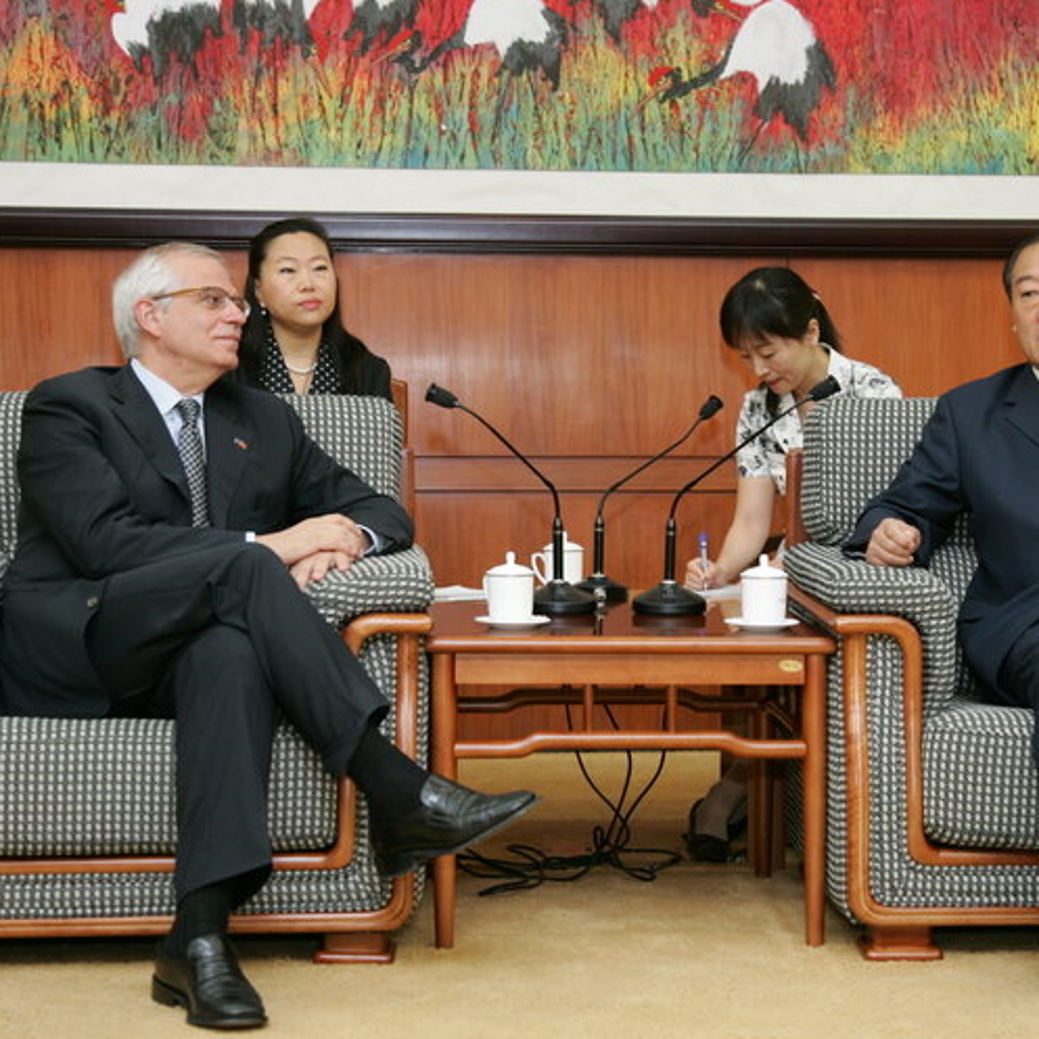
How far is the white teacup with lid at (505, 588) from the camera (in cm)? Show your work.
Edge pixels: (508, 551), (508, 625)
Physical size across the line of sight ≈ 12.1 cm
Apparent size = 625 - 551 = 74 px
Focal length ≈ 1590 px
Depth = focal length * physical size / apparent size = 1590 * 12.1 / 74 = 260.0 cm
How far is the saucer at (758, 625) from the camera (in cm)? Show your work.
Edge pixels: (725, 622), (800, 623)
Physical size across the line of sight ≈ 12.2 cm
Apparent size = sqrt((800 - 725)^2 + (623 - 622)^2) = 75 px
Depth = focal length * physical size / apparent size = 1590 * 12.2 / 75 = 258.6 cm
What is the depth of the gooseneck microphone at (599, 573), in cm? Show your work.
Edge pixels: (713, 394), (606, 605)
Physical size across the line of sight ≈ 43.5 cm
Apparent size = sqrt((713 - 606)^2 + (605 - 394)^2) = 237 px
Depth = focal length * physical size / apparent size = 1590 * 43.5 / 237 = 291.8 cm
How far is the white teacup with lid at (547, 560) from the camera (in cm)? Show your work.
Edge pixels: (531, 560), (584, 560)
Physical size across the line of sight ≈ 9.7 cm
Apparent size = 584 - 531 = 53 px
Depth = focal length * physical size / apparent size = 1590 * 9.7 / 53 = 291.0 cm
